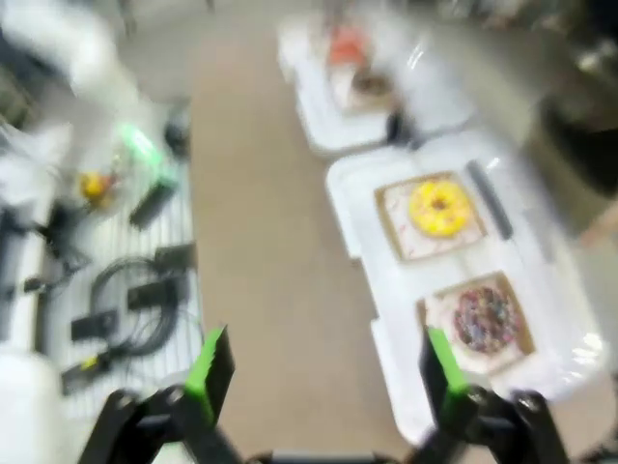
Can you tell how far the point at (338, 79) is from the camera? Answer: ~69.4 centimetres
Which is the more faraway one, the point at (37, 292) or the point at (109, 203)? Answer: The point at (109, 203)
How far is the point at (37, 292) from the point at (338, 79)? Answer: ~87.4 centimetres
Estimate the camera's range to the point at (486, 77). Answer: ~68.9 centimetres
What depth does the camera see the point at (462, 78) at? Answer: ~69.1 centimetres
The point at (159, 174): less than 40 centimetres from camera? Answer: No
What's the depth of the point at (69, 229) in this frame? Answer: ~79.3 centimetres
